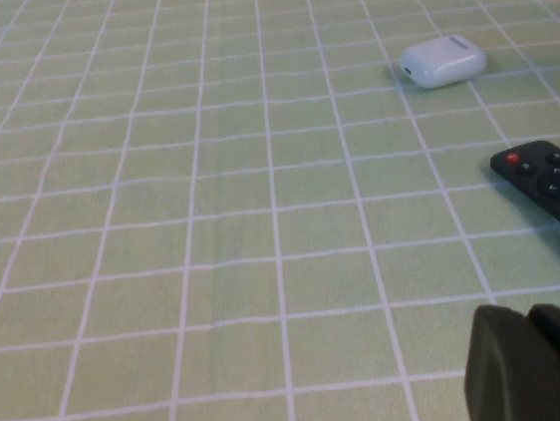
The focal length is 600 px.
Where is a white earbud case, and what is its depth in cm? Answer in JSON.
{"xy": [441, 61], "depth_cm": 41.7}
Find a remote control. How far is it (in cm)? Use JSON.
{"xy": [559, 180], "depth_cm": 31.8}
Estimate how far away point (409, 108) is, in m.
0.413
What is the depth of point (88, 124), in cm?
43.9
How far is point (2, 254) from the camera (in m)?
0.340
